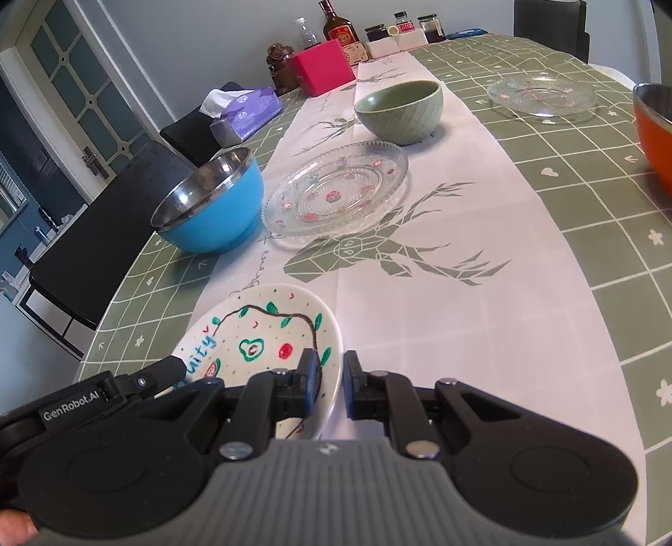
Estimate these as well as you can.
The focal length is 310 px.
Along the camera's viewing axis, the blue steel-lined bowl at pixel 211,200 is 255 mm out.
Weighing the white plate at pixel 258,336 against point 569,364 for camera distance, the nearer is point 569,364.
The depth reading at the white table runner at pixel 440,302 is 174 mm.
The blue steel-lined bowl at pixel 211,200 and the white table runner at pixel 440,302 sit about 201 mm from each other.
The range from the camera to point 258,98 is 646 mm.
